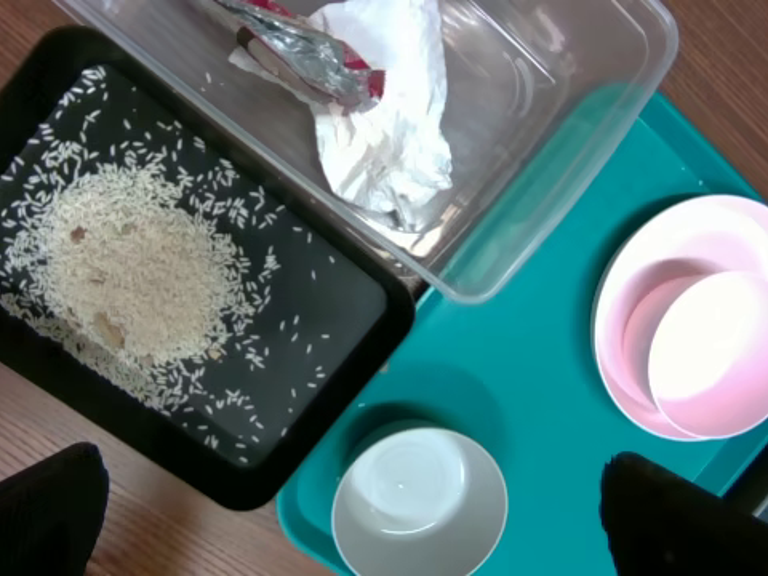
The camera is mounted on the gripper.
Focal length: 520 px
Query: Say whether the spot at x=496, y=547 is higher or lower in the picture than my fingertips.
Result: lower
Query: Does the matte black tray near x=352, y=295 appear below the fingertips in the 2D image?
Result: no
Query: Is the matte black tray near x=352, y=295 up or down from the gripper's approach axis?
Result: down
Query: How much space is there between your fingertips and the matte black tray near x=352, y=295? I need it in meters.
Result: ~0.271 meters
